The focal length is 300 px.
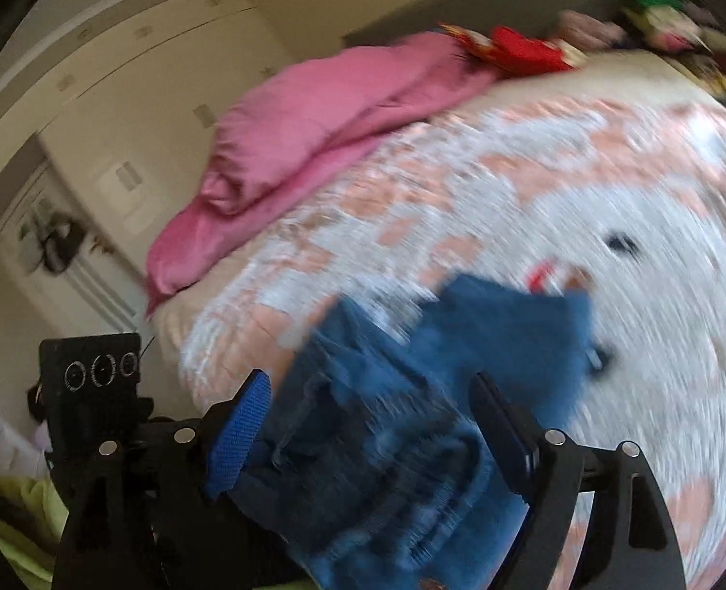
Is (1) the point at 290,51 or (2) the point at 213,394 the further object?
(1) the point at 290,51

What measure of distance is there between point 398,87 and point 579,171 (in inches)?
22.36

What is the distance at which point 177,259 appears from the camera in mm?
624

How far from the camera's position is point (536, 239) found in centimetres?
22.7

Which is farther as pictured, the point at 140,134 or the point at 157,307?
the point at 140,134

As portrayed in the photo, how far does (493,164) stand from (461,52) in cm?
89.0

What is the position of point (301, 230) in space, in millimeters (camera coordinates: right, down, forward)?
(-103, -108, 484)

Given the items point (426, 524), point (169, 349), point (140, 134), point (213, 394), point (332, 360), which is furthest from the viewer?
point (140, 134)

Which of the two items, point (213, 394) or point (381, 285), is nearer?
point (381, 285)

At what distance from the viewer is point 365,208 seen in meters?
0.420

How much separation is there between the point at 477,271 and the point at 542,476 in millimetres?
201

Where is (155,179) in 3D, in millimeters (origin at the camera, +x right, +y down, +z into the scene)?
(-1559, -869, 1711)

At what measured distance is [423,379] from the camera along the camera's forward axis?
15.7 cm

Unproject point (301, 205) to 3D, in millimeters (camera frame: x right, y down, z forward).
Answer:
(-142, -204, 648)

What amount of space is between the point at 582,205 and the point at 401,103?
0.608 m

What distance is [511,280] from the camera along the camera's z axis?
215mm

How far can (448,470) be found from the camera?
4.78 inches

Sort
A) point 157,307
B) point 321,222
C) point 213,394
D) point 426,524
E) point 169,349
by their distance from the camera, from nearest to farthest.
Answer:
point 426,524, point 213,394, point 321,222, point 169,349, point 157,307

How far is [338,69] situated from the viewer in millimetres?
526

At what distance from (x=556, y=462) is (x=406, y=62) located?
90.7cm

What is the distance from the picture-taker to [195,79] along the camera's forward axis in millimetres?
1675

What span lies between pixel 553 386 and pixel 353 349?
12.0cm

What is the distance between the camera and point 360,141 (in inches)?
26.34
